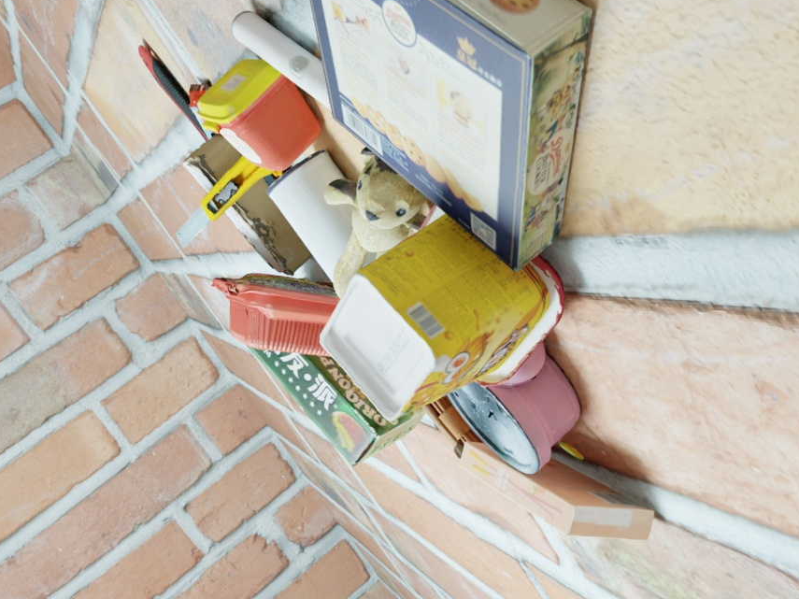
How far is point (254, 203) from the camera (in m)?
0.917
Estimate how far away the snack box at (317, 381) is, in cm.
103.6
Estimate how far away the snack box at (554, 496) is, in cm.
72.1
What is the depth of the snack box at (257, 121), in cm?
74.5
